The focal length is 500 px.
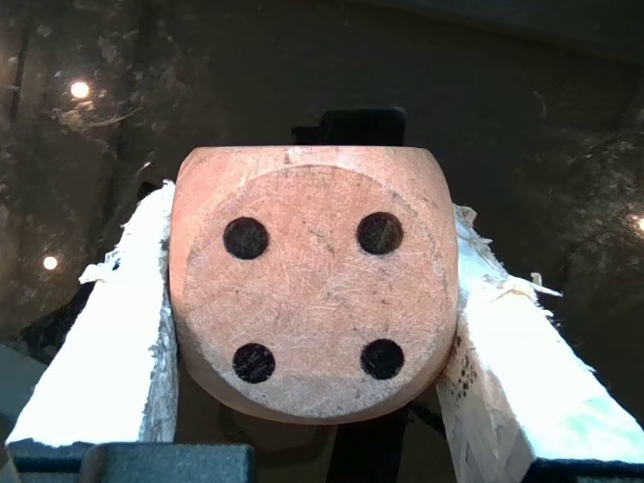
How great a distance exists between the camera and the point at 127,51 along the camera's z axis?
8.16 inches

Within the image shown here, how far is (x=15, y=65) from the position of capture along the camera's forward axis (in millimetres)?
206

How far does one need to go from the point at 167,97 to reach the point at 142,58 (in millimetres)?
21

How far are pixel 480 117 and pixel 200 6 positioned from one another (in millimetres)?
126

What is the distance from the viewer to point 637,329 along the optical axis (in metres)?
0.23

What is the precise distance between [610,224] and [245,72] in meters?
0.17

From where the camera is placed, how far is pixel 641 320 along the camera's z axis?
0.23m

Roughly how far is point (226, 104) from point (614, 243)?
0.17 meters

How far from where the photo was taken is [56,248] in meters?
0.22

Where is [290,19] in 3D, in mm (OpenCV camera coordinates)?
(-14, -92, 207)

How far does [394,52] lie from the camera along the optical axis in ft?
0.69

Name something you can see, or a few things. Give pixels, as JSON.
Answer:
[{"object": "beige die", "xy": [313, 279]}]

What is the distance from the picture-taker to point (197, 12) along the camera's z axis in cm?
20.6

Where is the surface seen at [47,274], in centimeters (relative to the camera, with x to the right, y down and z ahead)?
(-12.7, 1.6, 21.8)

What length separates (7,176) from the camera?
0.21 m
